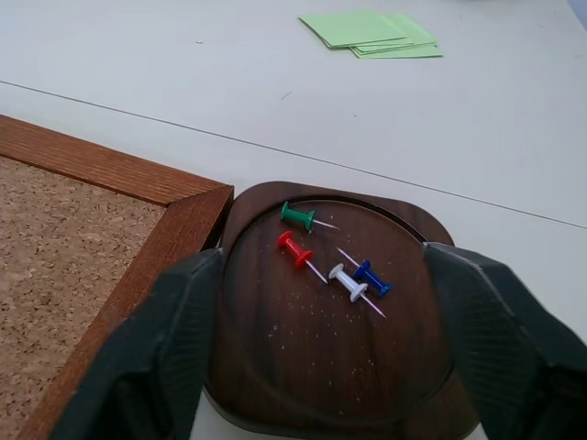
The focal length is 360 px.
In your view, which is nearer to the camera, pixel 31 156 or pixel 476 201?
pixel 31 156

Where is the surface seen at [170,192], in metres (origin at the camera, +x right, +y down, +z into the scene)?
(-0.048, -0.012, 0.144)

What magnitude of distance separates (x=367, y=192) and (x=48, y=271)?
142 millimetres

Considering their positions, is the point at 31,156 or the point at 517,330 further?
the point at 31,156

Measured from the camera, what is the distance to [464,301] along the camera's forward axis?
0.079 m

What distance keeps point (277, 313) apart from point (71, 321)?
0.064m

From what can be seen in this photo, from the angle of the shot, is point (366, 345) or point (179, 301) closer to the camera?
point (179, 301)

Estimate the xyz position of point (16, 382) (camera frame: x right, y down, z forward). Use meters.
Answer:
(-0.074, 0.044, 0.097)

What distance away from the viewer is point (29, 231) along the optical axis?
126 millimetres

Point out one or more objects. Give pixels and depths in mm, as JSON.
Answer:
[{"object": "tray", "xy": [276, 366], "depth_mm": 114}]

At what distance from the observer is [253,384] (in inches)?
4.30

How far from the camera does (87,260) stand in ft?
0.401

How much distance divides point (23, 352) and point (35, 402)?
16mm

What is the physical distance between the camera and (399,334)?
0.127 m

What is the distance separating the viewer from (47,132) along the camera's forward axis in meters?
0.156

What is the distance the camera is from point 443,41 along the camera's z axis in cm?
31.4

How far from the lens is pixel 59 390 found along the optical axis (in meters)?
0.096

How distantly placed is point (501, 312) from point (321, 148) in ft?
0.487
